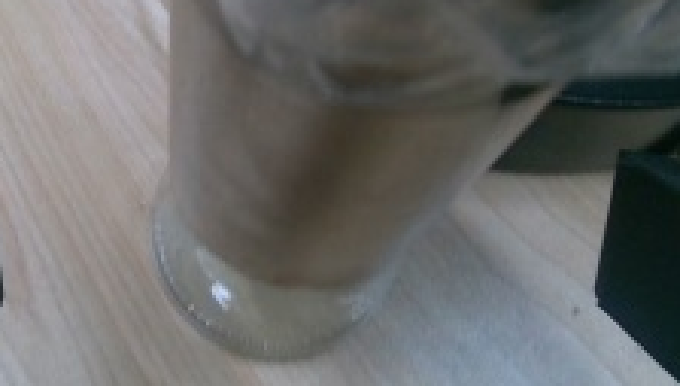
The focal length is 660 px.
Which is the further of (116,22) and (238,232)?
(116,22)

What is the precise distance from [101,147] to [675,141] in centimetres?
15.7

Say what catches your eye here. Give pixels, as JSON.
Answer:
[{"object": "bottle", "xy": [308, 177]}]

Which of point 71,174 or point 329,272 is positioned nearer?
point 329,272

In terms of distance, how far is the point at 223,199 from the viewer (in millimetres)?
107

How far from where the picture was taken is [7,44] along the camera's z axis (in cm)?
18.3

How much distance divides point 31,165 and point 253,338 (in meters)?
0.076

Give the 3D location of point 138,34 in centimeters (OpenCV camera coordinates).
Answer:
(-6.2, -4.9, 19.5)

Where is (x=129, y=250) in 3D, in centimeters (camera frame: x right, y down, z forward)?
(-5.5, 1.5, 16.8)

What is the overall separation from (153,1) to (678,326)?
0.556ft

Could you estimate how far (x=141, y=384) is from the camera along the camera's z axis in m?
0.156

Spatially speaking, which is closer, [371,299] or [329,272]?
[329,272]

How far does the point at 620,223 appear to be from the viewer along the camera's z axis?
0.306 ft

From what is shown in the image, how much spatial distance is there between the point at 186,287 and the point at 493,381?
81 millimetres

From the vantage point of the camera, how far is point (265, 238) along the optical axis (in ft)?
0.363

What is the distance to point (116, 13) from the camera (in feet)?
0.644

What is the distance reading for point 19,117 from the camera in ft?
0.574

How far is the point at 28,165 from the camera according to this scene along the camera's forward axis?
0.170 m
